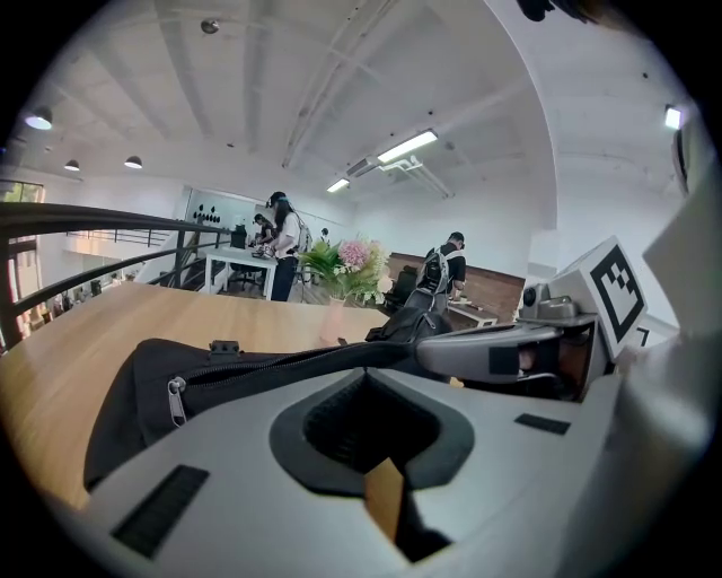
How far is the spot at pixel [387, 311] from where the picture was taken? Somewhere near 379.7 centimetres.
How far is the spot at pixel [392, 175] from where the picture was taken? Somewhere near 319.1 centimetres.
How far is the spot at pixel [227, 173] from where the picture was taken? Somewhere near 361.3 centimetres.
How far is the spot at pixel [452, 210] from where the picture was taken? Somewhere near 293.7 centimetres.
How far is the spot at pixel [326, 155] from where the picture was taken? Somewhere near 363.3 centimetres.
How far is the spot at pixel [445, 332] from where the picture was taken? Somewhere near 26.9 centimetres.
